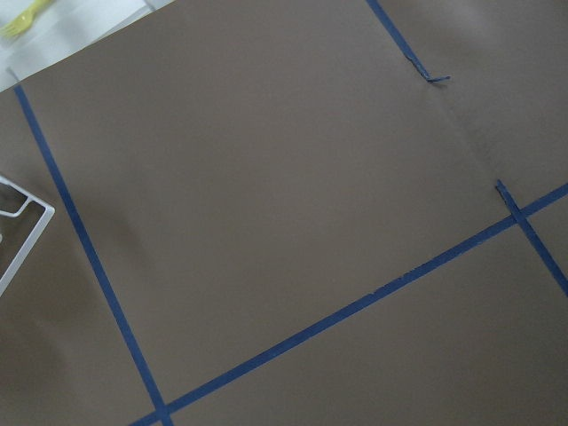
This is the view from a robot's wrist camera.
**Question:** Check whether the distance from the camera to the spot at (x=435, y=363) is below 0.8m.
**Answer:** yes

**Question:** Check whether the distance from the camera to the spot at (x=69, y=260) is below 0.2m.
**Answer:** no

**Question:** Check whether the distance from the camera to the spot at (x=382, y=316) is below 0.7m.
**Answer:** yes

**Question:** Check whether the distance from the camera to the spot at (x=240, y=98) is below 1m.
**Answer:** yes

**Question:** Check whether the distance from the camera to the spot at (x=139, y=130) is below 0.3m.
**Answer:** no

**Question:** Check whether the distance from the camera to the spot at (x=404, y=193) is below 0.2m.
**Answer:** no

